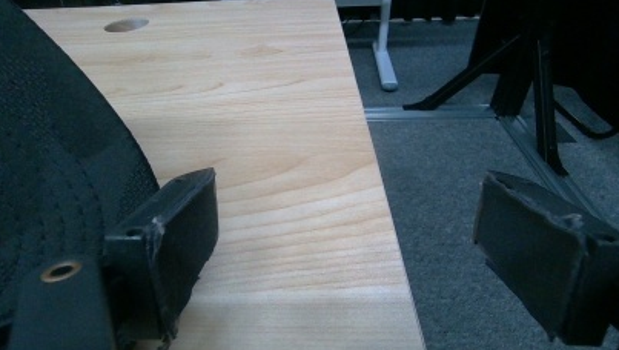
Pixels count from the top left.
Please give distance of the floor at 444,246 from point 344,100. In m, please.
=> Somewhere around 0.788 meters.
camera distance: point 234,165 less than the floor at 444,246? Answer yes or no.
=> yes
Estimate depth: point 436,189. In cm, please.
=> 106.4 centimeters, roughly.
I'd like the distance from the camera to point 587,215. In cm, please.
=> Its depth is about 6.8 centimeters.
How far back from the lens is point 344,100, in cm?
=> The depth is 24.6 centimeters.
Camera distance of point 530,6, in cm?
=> It's roughly 106.4 centimeters from the lens.
